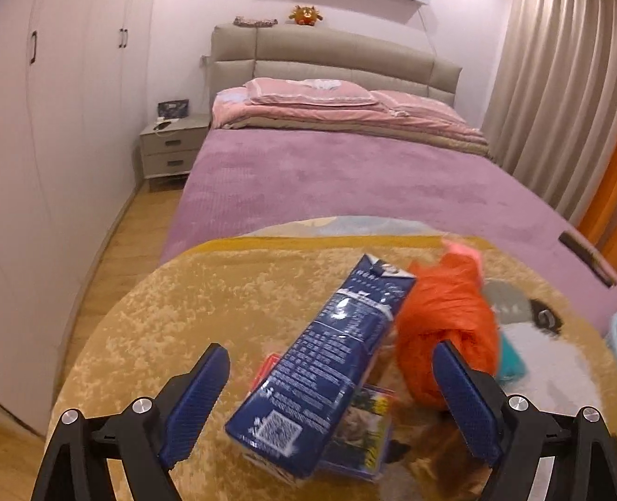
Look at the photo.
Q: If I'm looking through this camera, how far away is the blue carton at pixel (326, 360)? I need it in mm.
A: It's about 117 millimetres away.
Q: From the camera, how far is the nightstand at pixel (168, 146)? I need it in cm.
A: Approximately 164.1 centimetres.
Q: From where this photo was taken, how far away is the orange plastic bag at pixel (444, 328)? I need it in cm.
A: Roughly 15.6 centimetres.
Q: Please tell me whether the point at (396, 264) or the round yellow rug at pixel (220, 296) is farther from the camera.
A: The point at (396, 264) sits farther back.
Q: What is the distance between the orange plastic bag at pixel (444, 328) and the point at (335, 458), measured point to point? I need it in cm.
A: 10.1 centimetres
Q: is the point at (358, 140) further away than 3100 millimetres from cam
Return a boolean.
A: false
